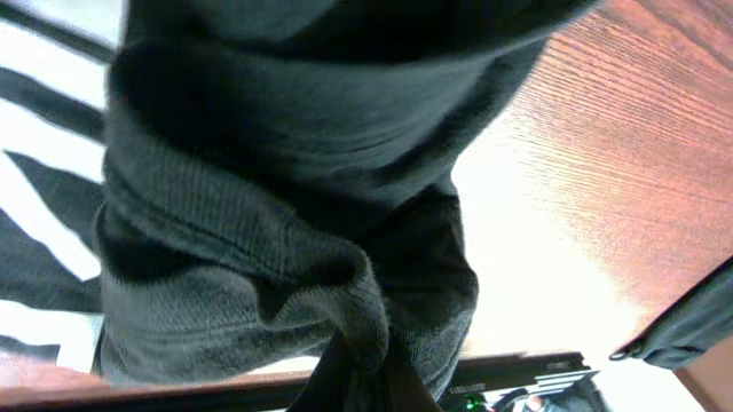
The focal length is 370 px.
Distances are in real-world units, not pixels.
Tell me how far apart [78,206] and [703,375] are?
2.907 feet

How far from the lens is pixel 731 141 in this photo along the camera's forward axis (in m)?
0.24

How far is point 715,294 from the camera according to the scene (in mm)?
410

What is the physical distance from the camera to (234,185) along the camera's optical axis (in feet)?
0.28

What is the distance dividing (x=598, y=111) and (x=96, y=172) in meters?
0.22

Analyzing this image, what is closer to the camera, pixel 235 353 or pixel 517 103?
pixel 235 353

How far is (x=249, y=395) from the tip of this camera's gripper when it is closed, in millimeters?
247

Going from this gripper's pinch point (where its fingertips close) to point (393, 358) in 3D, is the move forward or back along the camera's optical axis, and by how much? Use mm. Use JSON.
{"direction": "back", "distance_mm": 23}

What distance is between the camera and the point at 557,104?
0.589 feet

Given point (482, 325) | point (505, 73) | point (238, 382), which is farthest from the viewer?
point (482, 325)

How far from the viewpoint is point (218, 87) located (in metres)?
0.09

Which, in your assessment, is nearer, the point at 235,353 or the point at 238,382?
the point at 235,353

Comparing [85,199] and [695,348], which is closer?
[85,199]

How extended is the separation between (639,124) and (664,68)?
3.3 centimetres

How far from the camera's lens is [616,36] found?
162 mm

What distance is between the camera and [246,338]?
0.10 meters

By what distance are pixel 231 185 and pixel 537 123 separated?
0.16m

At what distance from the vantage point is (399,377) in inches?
2.52

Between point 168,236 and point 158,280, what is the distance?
11 mm

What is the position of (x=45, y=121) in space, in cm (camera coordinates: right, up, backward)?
(-8.6, 2.3, -9.9)

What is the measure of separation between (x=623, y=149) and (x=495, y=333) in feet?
0.68

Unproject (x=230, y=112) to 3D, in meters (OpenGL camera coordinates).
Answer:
(-0.033, 0.023, -0.094)

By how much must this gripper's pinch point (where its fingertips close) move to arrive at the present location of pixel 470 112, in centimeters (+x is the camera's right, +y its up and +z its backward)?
(3.2, 6.2, -1.4)

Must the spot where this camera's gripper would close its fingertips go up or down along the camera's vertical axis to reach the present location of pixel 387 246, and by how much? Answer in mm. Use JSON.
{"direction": "up", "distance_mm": 20}

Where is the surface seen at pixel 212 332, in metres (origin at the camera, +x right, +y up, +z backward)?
(-0.039, -0.033, -0.095)

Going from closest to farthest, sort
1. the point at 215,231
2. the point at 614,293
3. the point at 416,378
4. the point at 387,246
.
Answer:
the point at 416,378, the point at 215,231, the point at 387,246, the point at 614,293

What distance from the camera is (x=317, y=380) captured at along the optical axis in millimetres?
63
